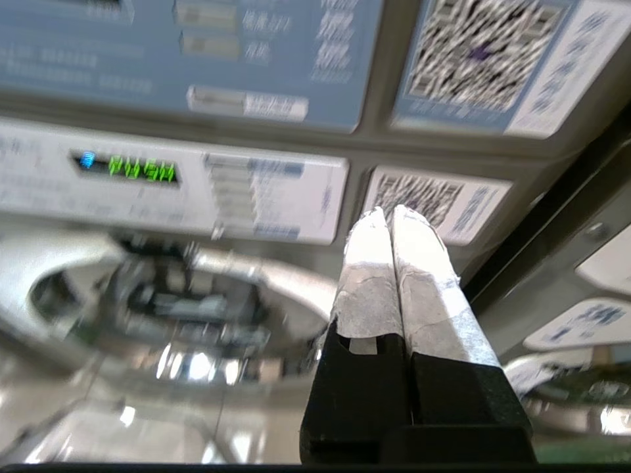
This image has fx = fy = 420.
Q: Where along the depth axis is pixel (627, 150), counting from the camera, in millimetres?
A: 279 millimetres
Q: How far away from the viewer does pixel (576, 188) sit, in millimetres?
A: 328 millimetres
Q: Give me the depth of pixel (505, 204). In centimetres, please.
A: 30.9 centimetres
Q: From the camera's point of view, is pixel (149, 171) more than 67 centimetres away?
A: No
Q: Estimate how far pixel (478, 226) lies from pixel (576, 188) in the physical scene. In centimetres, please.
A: 8.6 centimetres
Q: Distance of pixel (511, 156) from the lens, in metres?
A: 0.263 metres
